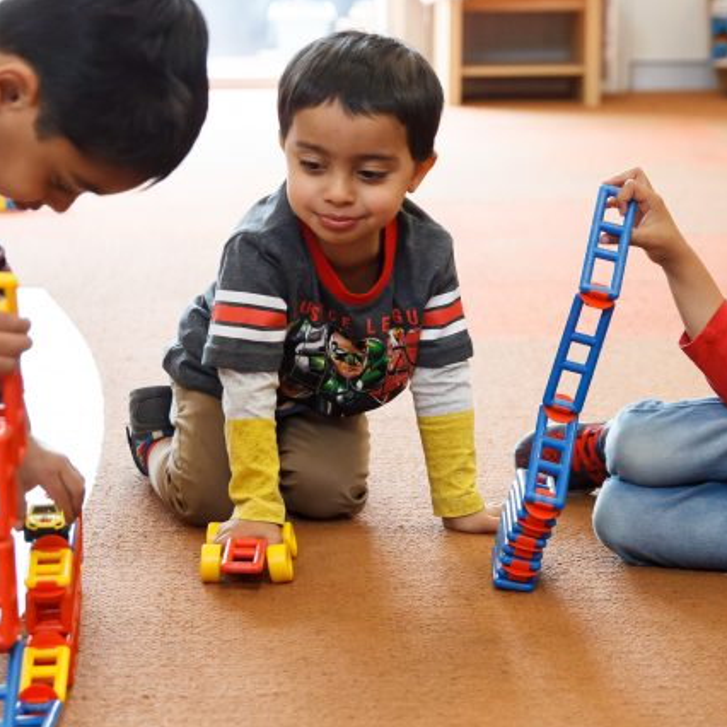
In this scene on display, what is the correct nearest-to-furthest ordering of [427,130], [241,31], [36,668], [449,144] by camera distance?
[36,668] → [427,130] → [449,144] → [241,31]

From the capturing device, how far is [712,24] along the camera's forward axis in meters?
4.78

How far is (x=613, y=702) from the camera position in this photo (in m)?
1.04

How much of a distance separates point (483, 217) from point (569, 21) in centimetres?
227

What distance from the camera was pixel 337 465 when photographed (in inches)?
54.5

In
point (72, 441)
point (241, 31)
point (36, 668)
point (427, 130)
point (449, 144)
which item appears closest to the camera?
point (36, 668)

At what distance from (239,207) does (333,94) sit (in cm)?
180

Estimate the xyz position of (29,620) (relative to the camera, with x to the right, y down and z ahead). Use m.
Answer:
(-0.24, 0.18, 1.06)

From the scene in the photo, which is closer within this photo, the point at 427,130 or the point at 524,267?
the point at 427,130

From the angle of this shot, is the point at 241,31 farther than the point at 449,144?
Yes

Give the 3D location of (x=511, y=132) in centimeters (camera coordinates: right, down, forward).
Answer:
(41, -64, 410)

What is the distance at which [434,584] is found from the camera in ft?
4.08

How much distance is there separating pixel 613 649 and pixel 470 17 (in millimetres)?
4074

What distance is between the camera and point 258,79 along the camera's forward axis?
5134 mm

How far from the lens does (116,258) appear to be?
2533 mm

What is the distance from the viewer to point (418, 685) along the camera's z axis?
1.07m

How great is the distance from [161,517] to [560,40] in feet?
12.7

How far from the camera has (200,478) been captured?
135 centimetres

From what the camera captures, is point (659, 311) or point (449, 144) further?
point (449, 144)

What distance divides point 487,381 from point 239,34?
3.65 metres

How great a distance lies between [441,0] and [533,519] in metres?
3.60

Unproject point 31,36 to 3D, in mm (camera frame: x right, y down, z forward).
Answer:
(-200, -196, 891)

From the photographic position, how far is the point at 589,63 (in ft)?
15.2
